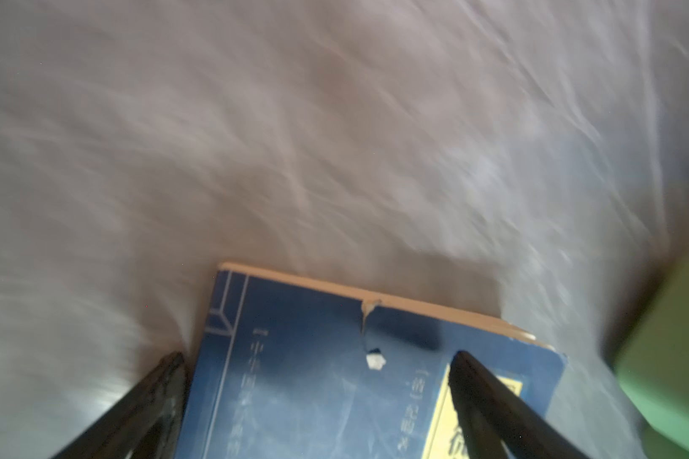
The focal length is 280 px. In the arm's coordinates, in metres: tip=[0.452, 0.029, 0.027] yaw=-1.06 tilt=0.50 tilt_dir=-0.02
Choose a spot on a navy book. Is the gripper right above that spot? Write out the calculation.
Navy book: at (320, 383)
Where the gripper would land: (318, 371)
Gap right in the picture ≈ 0.000 m
Gap up in the picture ≈ -0.002 m
Picture right, in the arm's axes = (cos(yaw), sin(yaw)) = (cos(-1.06), sin(-1.06)) = (0.489, -0.872)
Picture up, in the arm's axes = (-sin(yaw), cos(yaw)) = (0.872, 0.489)
Move = gap right × picture right + gap up × picture up = 0.000 × (0.489, -0.872) + (-0.002) × (0.872, 0.489) = (-0.002, -0.001) m
New position = tip + move = (0.452, 0.029) + (-0.002, -0.001) = (0.450, 0.028) m
Distance to move = √((-0.002)² + (-0.001)²) = 0.002 m
Lined up (within 0.02 m)? 0.002 < 0.02, so yes
